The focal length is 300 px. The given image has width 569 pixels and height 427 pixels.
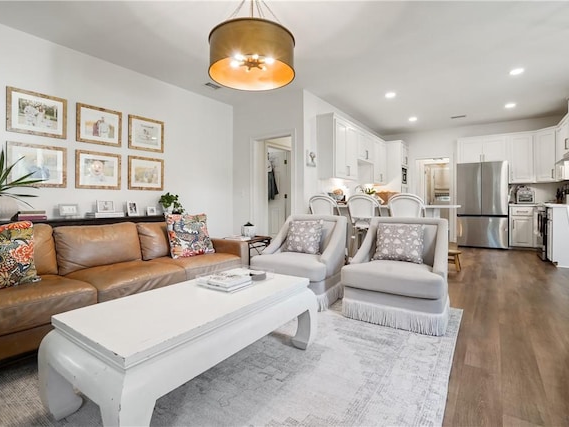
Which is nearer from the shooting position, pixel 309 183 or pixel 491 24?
pixel 491 24

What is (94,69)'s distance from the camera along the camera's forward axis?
11.8 ft

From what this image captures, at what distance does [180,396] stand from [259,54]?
6.45 feet

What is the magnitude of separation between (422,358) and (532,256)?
16.4 ft

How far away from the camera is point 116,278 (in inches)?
92.6

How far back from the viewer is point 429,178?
26.0 feet

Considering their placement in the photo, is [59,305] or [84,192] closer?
[59,305]

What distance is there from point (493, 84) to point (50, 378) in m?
5.81

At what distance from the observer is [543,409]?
1.45 m

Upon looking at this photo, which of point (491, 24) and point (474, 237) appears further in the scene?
point (474, 237)

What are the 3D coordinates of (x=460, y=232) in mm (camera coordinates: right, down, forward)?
(3879, 418, 6531)

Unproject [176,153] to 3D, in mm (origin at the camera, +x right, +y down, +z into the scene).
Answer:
(-1612, -897, 4494)

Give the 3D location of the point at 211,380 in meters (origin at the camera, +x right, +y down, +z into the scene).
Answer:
(-0.42, 0.96, 1.72)

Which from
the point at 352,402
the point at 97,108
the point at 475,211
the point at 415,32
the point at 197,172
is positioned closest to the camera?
the point at 352,402

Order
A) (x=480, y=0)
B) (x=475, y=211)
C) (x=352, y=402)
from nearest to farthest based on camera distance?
(x=352, y=402) → (x=480, y=0) → (x=475, y=211)

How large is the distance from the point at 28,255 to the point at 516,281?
5.03 meters

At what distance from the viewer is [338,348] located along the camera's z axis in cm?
208

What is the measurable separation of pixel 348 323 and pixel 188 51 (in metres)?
3.36

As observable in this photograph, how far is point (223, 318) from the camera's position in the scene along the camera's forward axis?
1431 mm

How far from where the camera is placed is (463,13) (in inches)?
107

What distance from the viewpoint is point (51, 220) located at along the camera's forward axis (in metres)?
2.97

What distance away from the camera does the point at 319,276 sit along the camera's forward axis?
2788 mm

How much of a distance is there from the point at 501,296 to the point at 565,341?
3.45 ft
